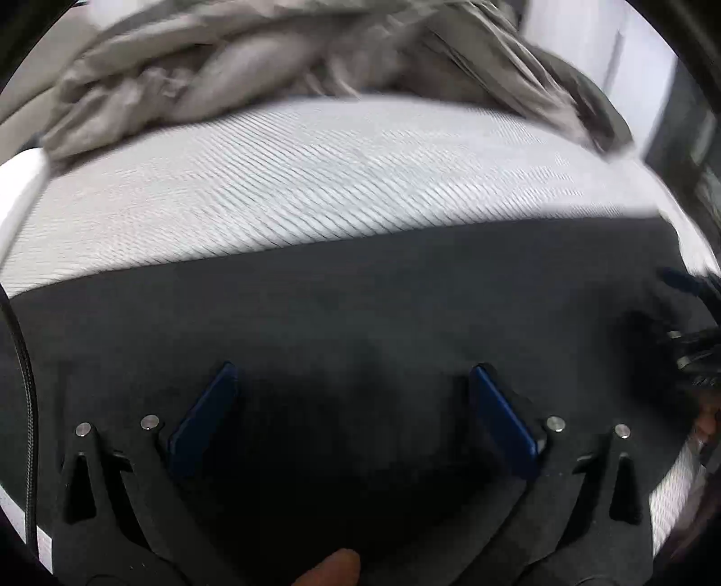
So how far away from us is point <385, 487> in this picture? In mm, please.
93 mm
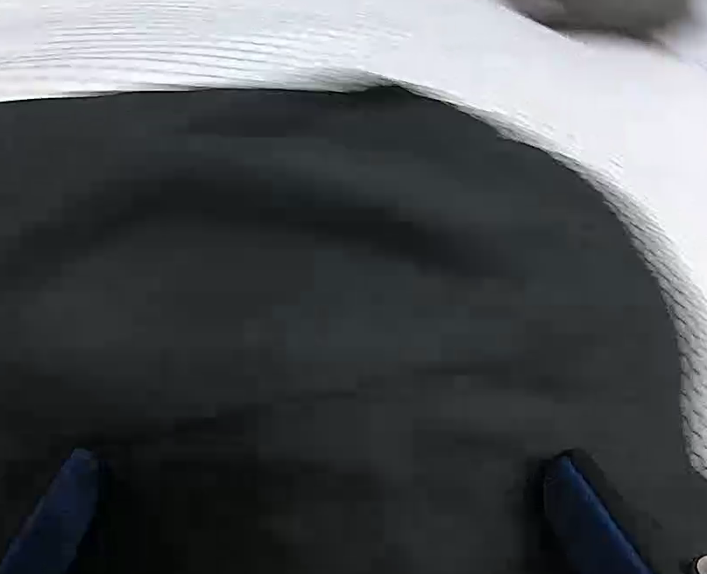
So how far away from us is point <691, 199> in this picture? In mm, please.
295 mm
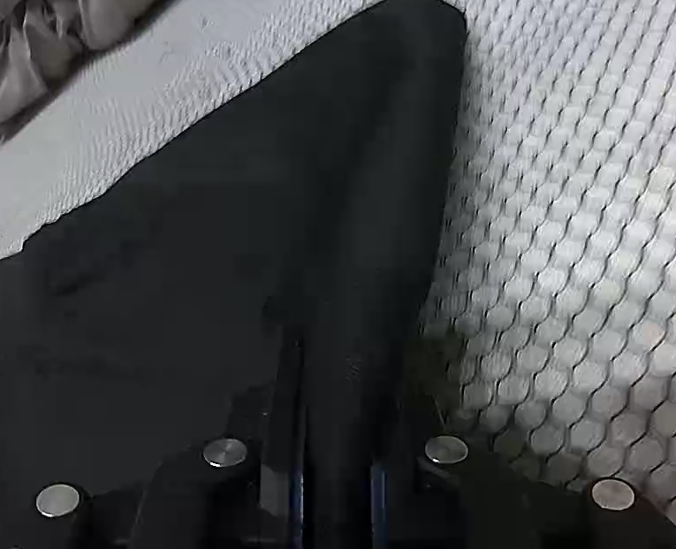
So how far away from us is point <482, 507> in this picture? In mm, please.
70 mm
